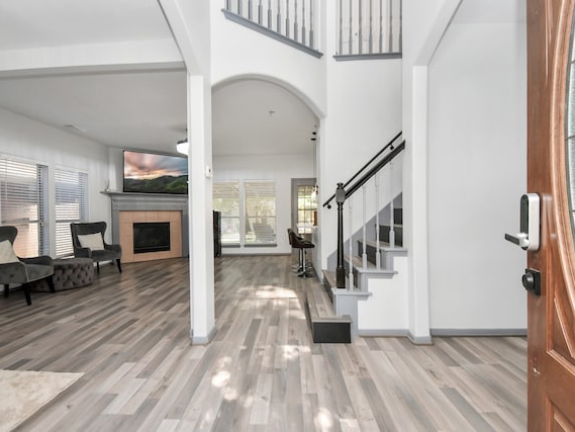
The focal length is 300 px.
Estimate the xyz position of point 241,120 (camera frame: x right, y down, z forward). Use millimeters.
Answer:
(-827, -1678, 5311)

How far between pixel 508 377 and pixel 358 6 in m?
4.72

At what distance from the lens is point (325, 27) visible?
423 centimetres

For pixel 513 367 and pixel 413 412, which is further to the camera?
pixel 513 367

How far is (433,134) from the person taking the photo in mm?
2923

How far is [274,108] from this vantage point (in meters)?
4.74

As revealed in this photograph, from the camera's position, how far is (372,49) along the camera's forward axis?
172 inches

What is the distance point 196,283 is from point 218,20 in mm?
2720

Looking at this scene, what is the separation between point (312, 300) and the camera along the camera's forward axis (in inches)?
136

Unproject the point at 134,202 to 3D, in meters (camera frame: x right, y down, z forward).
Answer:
(-3.73, -0.32, 7.27)

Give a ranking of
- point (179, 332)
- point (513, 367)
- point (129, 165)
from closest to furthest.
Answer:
1. point (513, 367)
2. point (179, 332)
3. point (129, 165)

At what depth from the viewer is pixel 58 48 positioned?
9.78 ft

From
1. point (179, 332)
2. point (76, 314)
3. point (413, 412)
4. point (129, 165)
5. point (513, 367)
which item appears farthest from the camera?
point (129, 165)

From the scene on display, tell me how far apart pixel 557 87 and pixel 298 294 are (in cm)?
398

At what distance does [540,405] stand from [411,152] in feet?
7.50

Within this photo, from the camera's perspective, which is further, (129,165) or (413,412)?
(129,165)

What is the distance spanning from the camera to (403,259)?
2926 mm

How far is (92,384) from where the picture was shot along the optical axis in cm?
214

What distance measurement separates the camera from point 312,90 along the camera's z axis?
13.2ft

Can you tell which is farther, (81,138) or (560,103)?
(81,138)

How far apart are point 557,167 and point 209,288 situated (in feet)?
8.95

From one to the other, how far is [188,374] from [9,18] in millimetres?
3362

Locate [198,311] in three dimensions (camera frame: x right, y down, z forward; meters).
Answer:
(-0.84, 0.89, 2.81)
